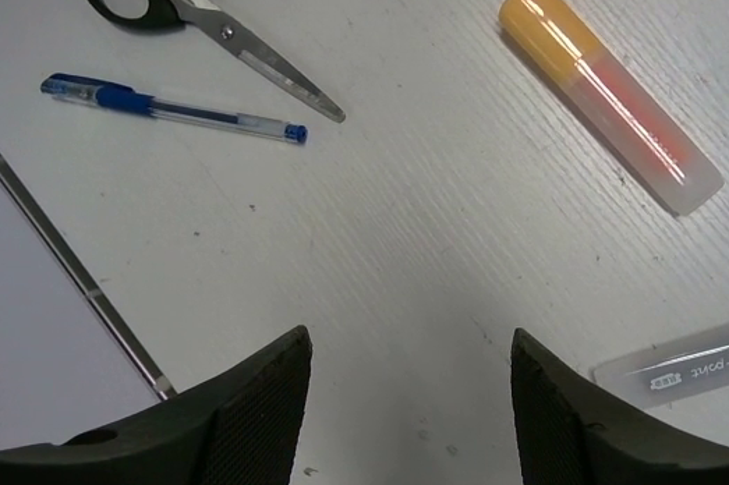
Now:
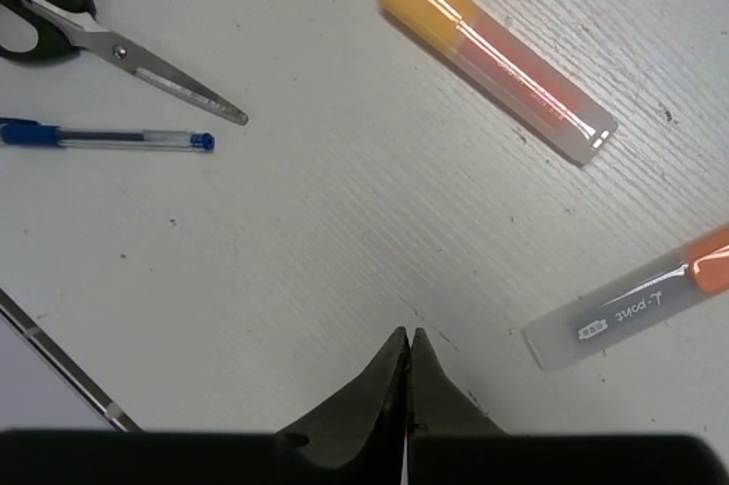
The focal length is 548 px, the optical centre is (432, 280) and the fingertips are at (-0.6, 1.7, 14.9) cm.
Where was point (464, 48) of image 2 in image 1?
[581, 84]
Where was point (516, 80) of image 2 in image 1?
[628, 123]
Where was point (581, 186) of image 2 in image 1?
[673, 235]
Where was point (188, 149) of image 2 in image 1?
[280, 139]
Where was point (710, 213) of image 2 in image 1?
out of view
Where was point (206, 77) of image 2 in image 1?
[310, 70]
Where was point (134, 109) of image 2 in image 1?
[231, 90]
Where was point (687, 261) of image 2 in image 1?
out of view
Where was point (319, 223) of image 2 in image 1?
[401, 231]
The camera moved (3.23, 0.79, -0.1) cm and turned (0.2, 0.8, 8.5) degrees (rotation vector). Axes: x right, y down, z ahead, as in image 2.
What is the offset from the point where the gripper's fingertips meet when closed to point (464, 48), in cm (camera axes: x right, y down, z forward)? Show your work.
In image 1: (581, 84)
Lens distortion: small
With the camera's turn undone = (581, 84) rotated by (-0.2, -0.8, -8.5) degrees = (542, 68)
Disparity in x = 542 − 464 = 78 px
Pixels from centre = 542 − 432 = 110 px
Depth = (focal length × move right − pixels from centre × move ahead) ÷ disparity = (548 × 3.23 − 110 × (-0.1)) ÷ 78 = (1770.04 − (-11)) ÷ 78 = 1781.04 ÷ 78 = 22.8 cm
Right of the camera = (x − centre x) × depth ÷ focal length = (464 − 432) × 22.8 ÷ 548 = 1.3 cm
Down from the camera = (y − centre y) × depth ÷ focal length = (48 − 280) × 22.8 ÷ 548 = -9.7 cm
Offset = (right, down, depth) − fingertips = (1.3, -9.7, 22.8) − (-0.6, 1.7, 14.9) = (1.9, -11.4, 7.9) cm
Between the fingers? no
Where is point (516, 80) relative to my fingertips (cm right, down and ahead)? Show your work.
In image 1: (628, 123)
Lens distortion: small
With the camera's turn undone = (628, 123) rotated by (-0.2, -0.8, -8.5) degrees = (594, 99)
Disparity in x = 594 − 516 = 78 px
Pixels from centre = 594 − 432 = 162 px
Depth = (focal length × move right − pixels from centre × move ahead) ÷ disparity = (548 × 3.23 − 162 × (-0.1)) ÷ 78 = (1770.04 − (-16.2)) ÷ 78 = 1786.24 ÷ 78 = 22.9 cm
Right of the camera = (x − centre x) × depth ÷ focal length = (516 − 432) × 22.9 ÷ 548 = 3.5 cm
Down from the camera = (y − centre y) × depth ÷ focal length = (80 − 280) × 22.9 ÷ 548 = -8.4 cm
Offset = (right, down, depth) − fingertips = (3.5, -8.4, 22.9) − (-0.6, 1.7, 14.9) = (4.1, -10.1, 8.0) cm
Between the fingers? no
